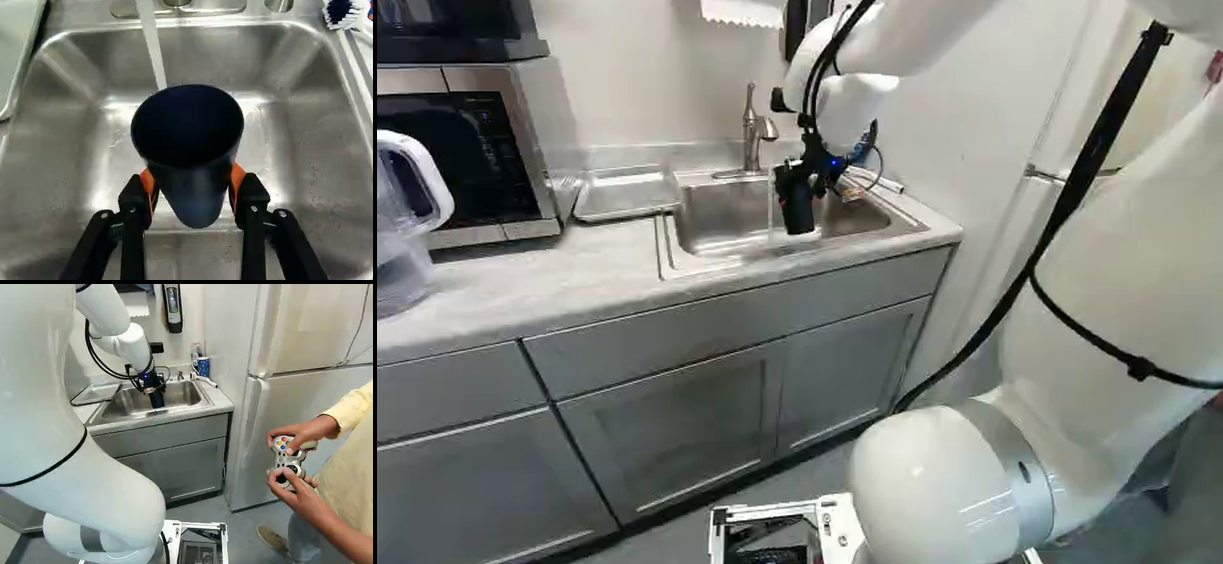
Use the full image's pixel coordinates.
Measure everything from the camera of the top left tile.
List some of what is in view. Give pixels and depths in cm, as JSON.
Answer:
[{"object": "cup", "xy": [188, 136], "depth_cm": 18.0}]

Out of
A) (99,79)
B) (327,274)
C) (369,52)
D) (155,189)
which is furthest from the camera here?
(99,79)

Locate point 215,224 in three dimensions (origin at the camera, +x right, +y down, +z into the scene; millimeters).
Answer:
(64, 189, 378)

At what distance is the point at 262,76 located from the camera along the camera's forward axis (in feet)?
1.323

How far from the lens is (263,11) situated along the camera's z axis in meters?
0.305

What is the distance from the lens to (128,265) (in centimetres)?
9.1

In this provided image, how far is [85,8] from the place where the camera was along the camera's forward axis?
32.9 centimetres

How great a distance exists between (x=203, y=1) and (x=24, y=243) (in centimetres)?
49.9

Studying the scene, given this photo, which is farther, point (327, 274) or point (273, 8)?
point (273, 8)

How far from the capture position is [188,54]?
356 mm

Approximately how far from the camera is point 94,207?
403mm

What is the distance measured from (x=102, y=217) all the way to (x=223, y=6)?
1.247 feet

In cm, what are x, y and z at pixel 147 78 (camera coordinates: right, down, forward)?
(-9.6, -15.1, 41.2)

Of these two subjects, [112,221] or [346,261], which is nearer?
[112,221]

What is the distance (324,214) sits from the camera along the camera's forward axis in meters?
0.294

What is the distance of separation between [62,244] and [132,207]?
11.18 inches

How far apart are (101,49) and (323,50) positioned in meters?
0.423

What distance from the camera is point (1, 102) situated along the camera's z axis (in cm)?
25.3
